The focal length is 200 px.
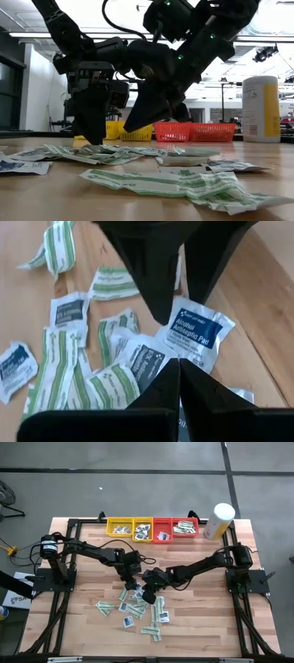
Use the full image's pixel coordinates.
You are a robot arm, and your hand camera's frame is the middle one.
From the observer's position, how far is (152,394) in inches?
2.61

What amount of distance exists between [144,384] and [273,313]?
0.336 ft

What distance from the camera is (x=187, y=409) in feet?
0.271

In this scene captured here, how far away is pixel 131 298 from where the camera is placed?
17.7 centimetres

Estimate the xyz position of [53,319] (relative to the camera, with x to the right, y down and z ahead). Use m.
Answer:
(-0.092, -0.011, 0.202)

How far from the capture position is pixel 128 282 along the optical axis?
18.2 cm

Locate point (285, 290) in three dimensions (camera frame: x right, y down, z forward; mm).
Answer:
(95, -28, 129)

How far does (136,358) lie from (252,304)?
0.307 ft

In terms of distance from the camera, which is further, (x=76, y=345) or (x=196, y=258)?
(x=76, y=345)

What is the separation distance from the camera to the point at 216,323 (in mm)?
139

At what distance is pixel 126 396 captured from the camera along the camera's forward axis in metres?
0.148

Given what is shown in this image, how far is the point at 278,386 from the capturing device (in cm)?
11.5

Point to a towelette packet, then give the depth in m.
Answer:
(146,359), 0.152 m

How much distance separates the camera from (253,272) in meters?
0.142

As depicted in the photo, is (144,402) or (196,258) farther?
(196,258)

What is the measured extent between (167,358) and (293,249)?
120 millimetres

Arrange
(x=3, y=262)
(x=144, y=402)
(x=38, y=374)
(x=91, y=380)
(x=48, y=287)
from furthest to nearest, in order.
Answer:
(x=3, y=262) → (x=48, y=287) → (x=38, y=374) → (x=91, y=380) → (x=144, y=402)

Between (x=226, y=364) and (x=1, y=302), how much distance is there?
25.8cm
